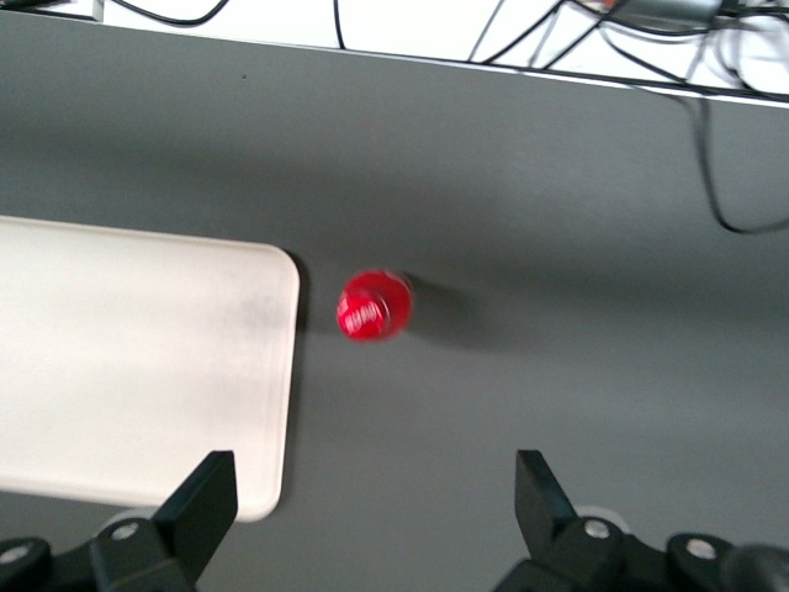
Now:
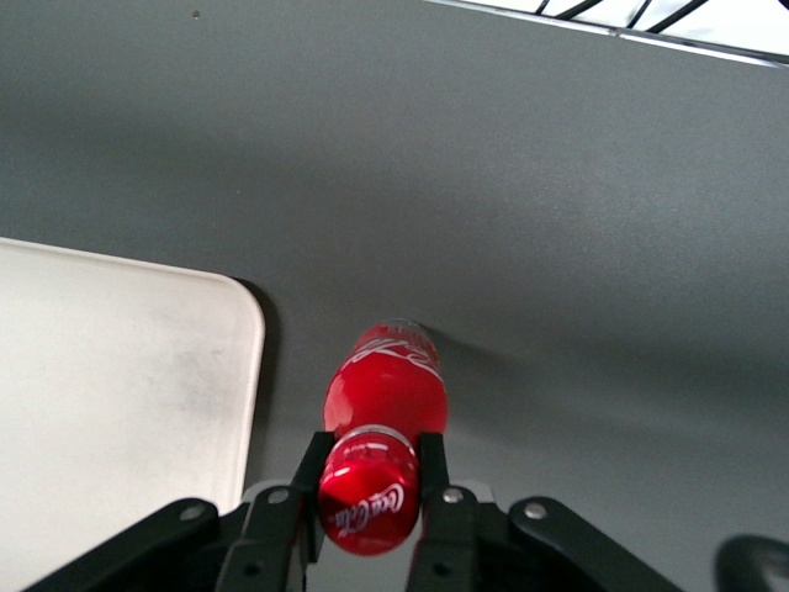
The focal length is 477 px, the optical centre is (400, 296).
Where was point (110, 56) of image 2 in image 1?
[188, 107]
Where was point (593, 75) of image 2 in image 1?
[506, 100]
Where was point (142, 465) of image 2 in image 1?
[221, 379]
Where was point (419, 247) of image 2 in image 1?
[399, 220]
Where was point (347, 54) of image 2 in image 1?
[343, 96]
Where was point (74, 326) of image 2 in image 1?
[171, 287]
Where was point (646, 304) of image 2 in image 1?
[552, 249]
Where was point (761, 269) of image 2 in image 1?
[627, 221]
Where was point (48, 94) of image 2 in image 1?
[149, 134]
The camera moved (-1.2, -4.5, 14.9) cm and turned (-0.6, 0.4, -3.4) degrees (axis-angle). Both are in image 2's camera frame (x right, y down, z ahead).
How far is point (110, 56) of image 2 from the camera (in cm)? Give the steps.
In image 1: (188, 107)
Lens distortion: small
Without the rotation = (188, 107) rotated by (0.6, -0.4, 3.4) degrees = (195, 88)
Disparity in x = 195 − 110 = 85 px
Pixels from centre = 195 − 400 = -205 px
Depth = (focal length × move right − pixels from centre × move ahead) ÷ disparity = (477 × (-1.2) − (-205) × 14.9) ÷ 85 = (-572.4 − (-3054.5)) ÷ 85 = 2482.1 ÷ 85 = 29.2 cm
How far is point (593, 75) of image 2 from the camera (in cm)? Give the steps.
In image 1: (506, 100)
Lens distortion: small
Without the rotation = (506, 100) rotated by (0.6, -0.4, 3.4) degrees = (515, 101)
Disparity in x = 515 − 593 = -78 px
Pixels from centre = 515 − 400 = 115 px
Depth = (focal length × move right − pixels from centre × move ahead) ÷ disparity = (477 × (-1.2) − 115 × 14.9) ÷ (-78) = (-572.4 − 1713.5) ÷ (-78) = -2285.9 ÷ (-78) = 29.3 cm
